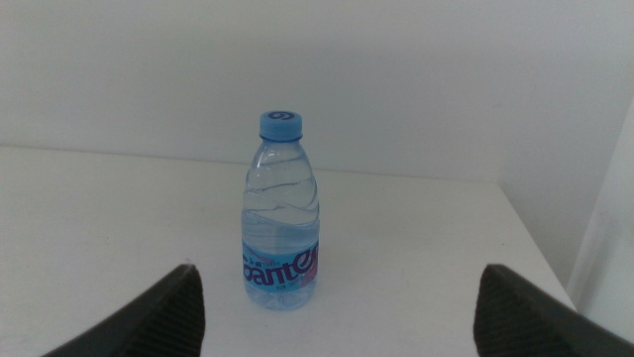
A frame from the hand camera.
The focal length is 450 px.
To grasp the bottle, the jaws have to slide left.
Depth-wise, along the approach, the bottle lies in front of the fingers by 8.2 inches.
